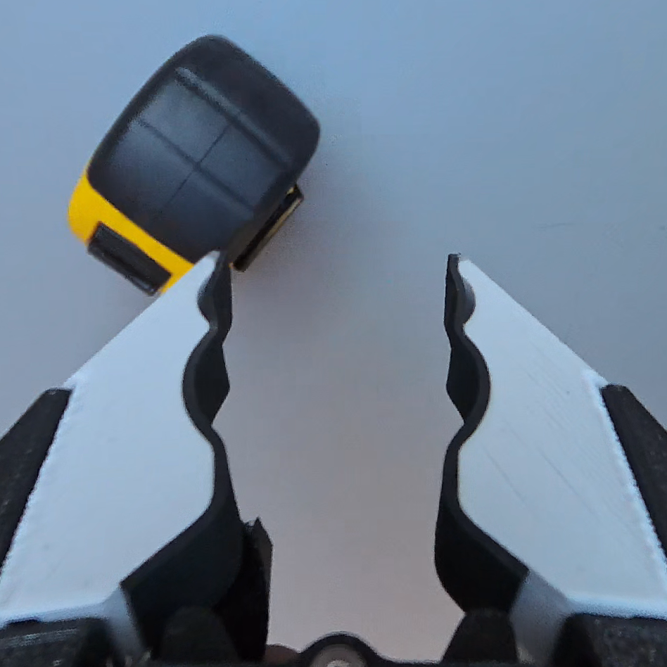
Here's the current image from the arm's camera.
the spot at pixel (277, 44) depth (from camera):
21.2cm
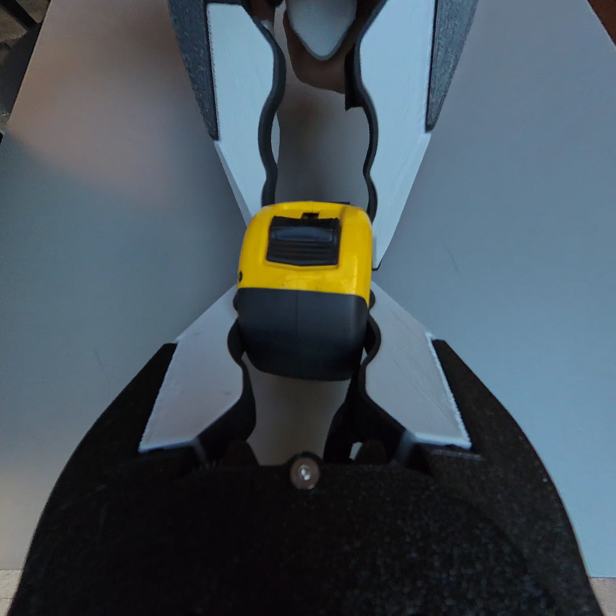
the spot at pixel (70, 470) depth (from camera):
5.6cm
